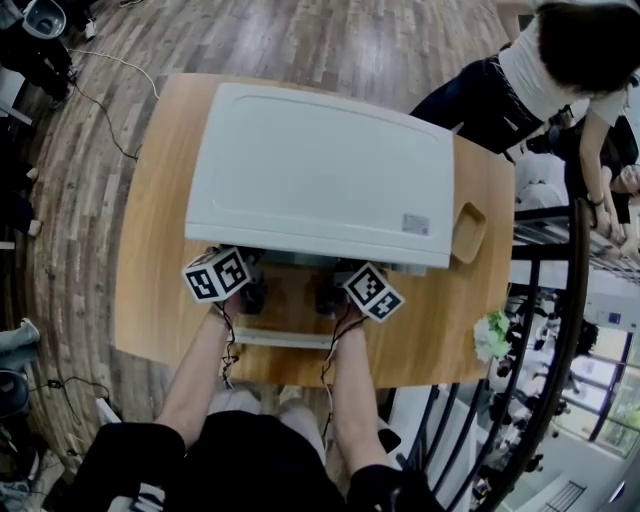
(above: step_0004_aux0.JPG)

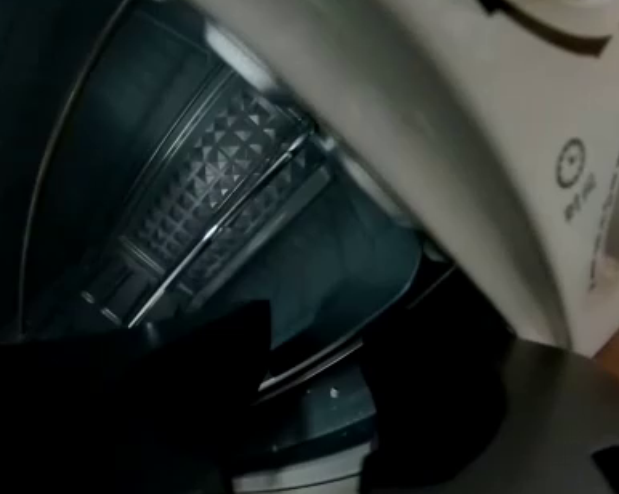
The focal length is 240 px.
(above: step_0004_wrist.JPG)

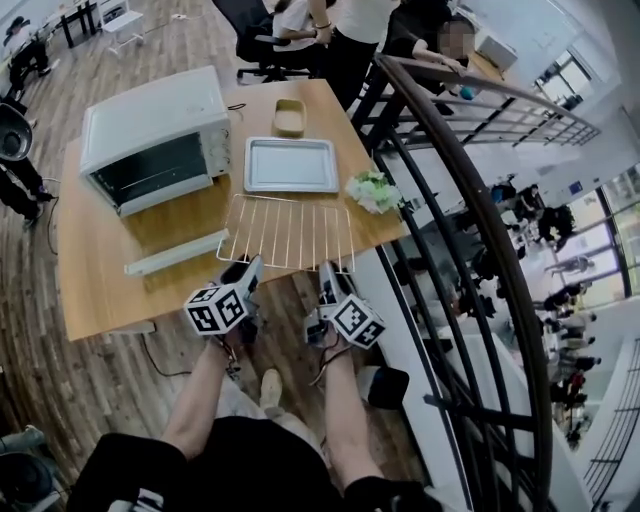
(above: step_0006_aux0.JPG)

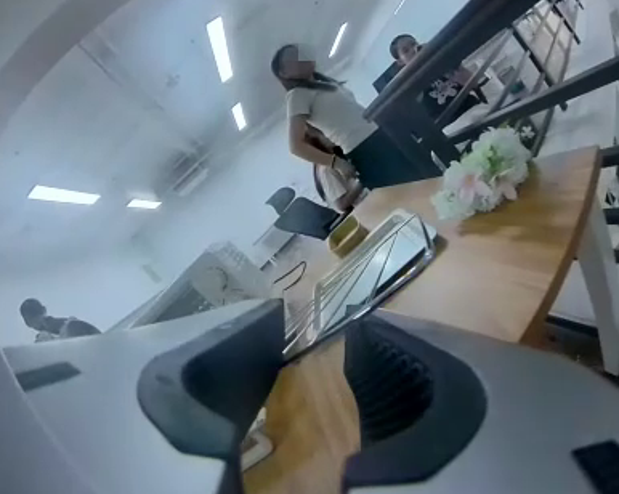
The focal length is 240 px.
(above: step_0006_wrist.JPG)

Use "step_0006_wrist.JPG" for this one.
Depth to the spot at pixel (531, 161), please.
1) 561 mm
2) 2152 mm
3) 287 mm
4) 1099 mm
3)
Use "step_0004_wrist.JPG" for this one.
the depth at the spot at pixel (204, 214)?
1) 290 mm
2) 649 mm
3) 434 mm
1)
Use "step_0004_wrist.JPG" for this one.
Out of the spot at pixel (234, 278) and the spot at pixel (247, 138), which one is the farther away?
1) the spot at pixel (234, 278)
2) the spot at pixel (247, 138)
1)
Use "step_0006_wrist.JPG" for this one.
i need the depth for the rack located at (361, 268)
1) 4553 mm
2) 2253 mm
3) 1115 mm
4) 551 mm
4)
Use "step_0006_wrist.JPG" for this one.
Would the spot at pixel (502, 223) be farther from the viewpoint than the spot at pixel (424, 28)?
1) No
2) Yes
1)
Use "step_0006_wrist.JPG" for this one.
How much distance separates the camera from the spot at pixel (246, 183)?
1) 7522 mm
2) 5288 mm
2)
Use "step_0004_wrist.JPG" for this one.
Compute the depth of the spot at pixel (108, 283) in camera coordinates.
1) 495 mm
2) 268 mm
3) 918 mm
2)
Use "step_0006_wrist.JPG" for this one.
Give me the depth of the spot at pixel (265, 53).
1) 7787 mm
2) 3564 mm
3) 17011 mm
2)
